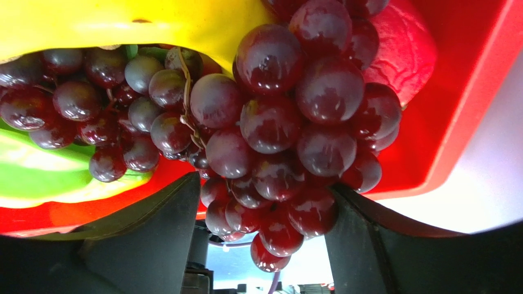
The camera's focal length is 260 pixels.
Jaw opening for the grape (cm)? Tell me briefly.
Close to 2.2 cm.
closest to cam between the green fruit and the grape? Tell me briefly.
The grape is nearer the lens.
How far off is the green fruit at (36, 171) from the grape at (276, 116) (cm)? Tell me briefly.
Estimated: 15.9 cm.
